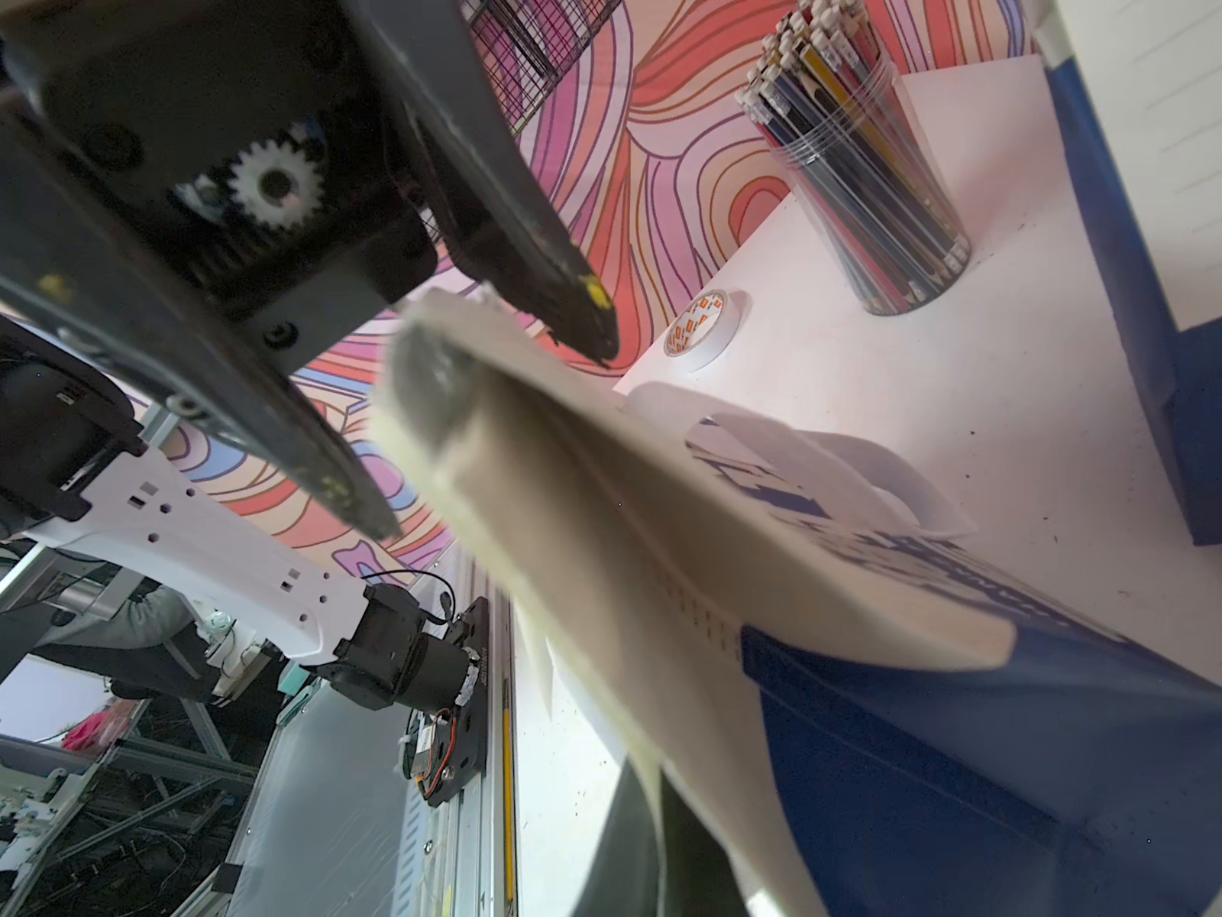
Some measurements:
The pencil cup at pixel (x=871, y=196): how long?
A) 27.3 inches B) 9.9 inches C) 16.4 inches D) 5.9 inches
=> D
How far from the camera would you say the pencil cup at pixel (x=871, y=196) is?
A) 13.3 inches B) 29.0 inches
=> A
